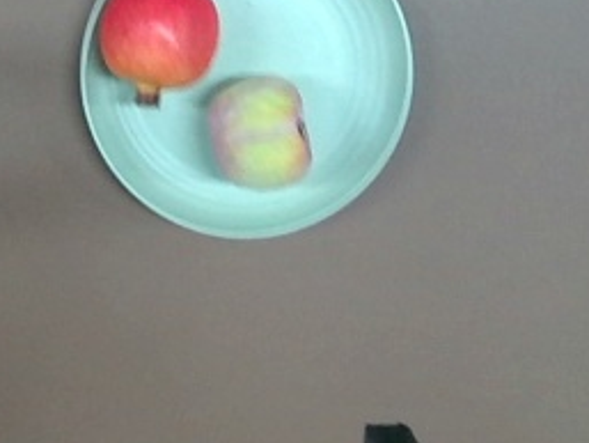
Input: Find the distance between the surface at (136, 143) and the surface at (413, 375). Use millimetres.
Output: 267
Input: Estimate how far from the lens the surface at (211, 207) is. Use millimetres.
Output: 628
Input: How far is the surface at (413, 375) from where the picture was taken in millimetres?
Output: 688
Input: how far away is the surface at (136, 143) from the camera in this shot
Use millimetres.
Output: 612
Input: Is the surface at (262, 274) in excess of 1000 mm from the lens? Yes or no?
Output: No
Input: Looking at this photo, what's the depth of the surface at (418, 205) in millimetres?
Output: 656
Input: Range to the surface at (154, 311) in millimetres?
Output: 653
